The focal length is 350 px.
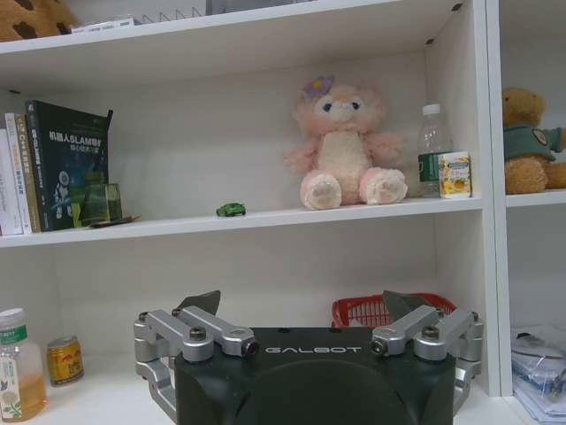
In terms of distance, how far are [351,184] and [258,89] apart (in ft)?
1.106

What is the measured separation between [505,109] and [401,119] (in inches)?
8.01

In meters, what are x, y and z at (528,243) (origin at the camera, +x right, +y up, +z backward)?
(0.563, -0.060, -0.797)

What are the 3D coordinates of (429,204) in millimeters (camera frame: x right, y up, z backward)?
(240, 23, -576)

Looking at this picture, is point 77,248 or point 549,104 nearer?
point 549,104

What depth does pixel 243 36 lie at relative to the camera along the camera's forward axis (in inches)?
24.73

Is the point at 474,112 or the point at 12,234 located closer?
the point at 474,112

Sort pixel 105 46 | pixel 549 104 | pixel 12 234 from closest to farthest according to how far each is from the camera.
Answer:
pixel 105 46 < pixel 12 234 < pixel 549 104

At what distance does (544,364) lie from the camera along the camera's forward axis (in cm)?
58.4

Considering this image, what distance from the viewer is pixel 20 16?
2.209ft

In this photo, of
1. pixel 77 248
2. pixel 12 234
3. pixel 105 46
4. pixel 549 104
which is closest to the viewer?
pixel 105 46

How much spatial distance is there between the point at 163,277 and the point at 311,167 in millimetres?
474

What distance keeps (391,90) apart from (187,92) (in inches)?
18.84

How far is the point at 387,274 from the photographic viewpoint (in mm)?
830

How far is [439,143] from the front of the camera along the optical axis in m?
0.661

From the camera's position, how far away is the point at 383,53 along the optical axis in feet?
2.530

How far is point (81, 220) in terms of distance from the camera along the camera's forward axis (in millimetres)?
757

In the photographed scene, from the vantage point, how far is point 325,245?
0.836m

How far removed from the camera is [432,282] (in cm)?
82.5

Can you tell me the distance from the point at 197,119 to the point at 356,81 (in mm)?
384

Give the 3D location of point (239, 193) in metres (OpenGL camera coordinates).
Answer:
(-0.109, 0.059, -0.843)

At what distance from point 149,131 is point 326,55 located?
45.4 centimetres

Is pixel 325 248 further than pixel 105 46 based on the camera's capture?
Yes
